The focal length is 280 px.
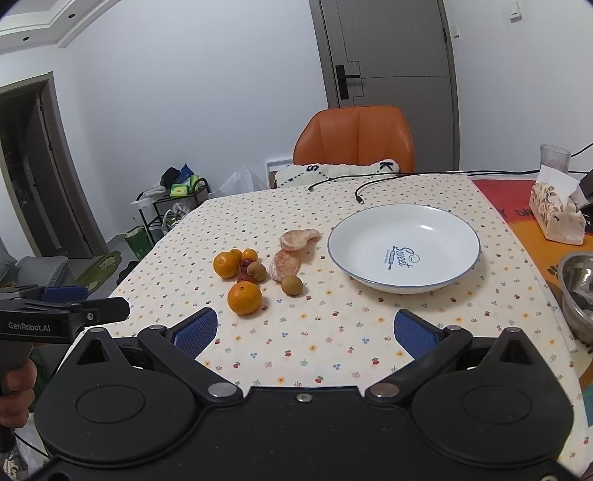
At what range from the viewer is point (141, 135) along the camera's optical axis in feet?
6.21

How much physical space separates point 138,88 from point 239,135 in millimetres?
1000

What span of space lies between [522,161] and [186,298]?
1.32 metres

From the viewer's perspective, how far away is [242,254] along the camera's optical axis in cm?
43.1

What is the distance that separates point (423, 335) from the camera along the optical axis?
0.10 m

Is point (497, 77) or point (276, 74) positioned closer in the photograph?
point (497, 77)

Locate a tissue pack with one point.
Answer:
(558, 215)

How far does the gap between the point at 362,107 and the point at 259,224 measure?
73.6 centimetres

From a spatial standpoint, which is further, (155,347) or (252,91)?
(252,91)

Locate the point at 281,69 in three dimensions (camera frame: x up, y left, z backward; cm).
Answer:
(116.1, 15.5, -156.0)

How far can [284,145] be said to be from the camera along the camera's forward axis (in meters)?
1.85

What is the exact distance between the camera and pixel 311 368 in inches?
9.90

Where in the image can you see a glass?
(554,157)

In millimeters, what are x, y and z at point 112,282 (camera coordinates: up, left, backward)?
(-317, 1605, -1884)

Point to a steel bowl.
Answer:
[578,289]

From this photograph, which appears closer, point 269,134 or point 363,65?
point 363,65

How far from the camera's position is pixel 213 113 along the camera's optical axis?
69.44 inches

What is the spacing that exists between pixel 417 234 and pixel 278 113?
163.1cm

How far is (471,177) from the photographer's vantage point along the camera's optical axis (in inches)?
23.44

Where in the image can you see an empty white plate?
(347, 266)

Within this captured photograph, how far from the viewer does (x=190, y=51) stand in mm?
1507
